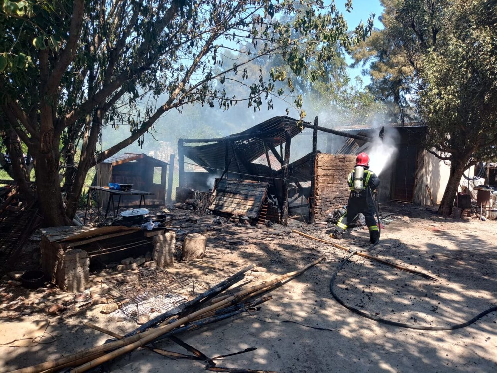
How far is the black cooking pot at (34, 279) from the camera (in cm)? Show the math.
Edges: (20, 279), (44, 279)
Actual size ≈ 35.9 cm
Size in the image = 44 - 20 = 24 px
Focal length ≈ 300 px
Depth = focal length × actual size / size in the image = 300 × 35.9 / 24 = 448.8 cm
